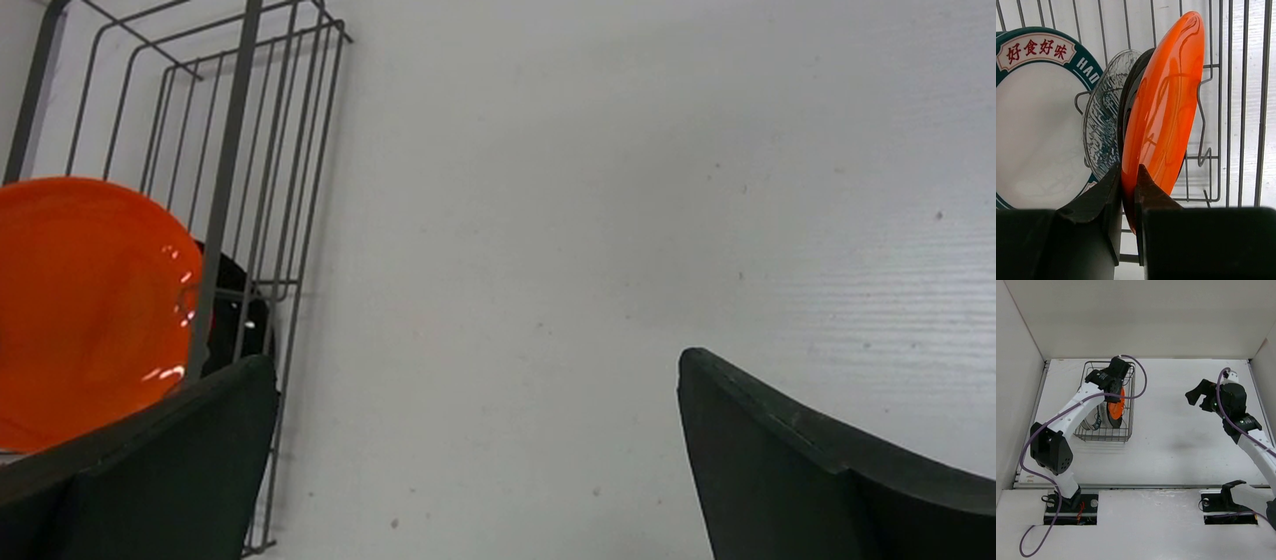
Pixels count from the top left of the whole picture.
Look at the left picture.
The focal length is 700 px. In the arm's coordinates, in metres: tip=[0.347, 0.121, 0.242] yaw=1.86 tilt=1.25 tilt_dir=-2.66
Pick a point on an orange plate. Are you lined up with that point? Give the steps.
Orange plate: pixel (58, 307)
Going straight down, the gripper lands at: (721, 440)
Gap right in the image ≈ -0.314 m
Gap up in the image ≈ 0.076 m
Image right, in the arm's axes = (cos(yaw), sin(yaw)) = (cos(1.86), sin(1.86)) = (-0.285, 0.958)
Image up, in the arm's axes = (-sin(yaw), cos(yaw)) = (-0.958, -0.285)
Move = gap right × image right + gap up × image up = -0.314 × (-0.285, 0.958) + 0.076 × (-0.958, -0.285) = (0.017, -0.322) m
New position = tip + move = (0.347, 0.121) + (0.017, -0.322) = (0.364, -0.201) m
Length of the move = √(0.017² + (-0.322)²) = 0.322 m
Lined up (within 0.02 m)? 0.322 ≥ 0.02, so no
